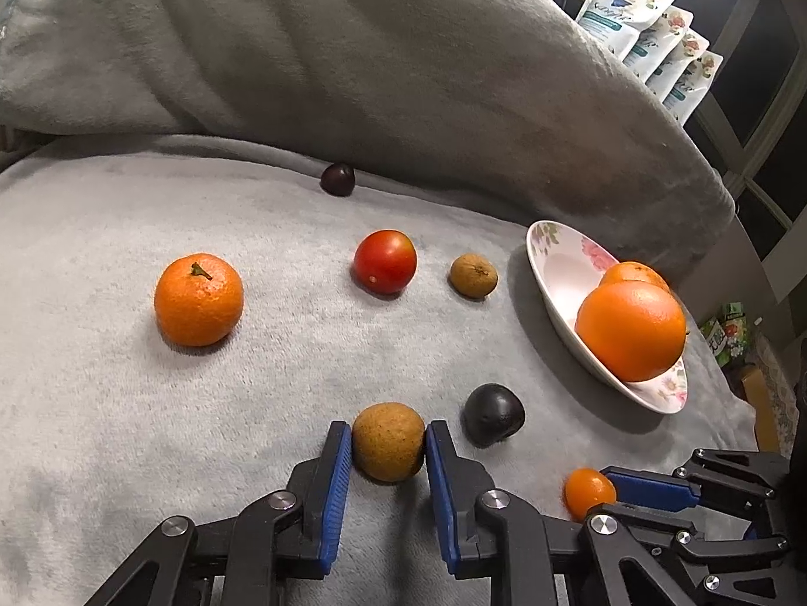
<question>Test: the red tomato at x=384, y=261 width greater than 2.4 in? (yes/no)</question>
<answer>No.</answer>
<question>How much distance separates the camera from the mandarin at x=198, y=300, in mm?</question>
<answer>115 mm.</answer>
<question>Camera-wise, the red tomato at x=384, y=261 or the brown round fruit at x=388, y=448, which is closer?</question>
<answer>The brown round fruit.</answer>
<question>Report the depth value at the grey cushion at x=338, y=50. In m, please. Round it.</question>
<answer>0.17 m.</answer>
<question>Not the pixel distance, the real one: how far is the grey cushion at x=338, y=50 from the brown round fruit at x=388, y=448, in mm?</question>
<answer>219 mm.</answer>
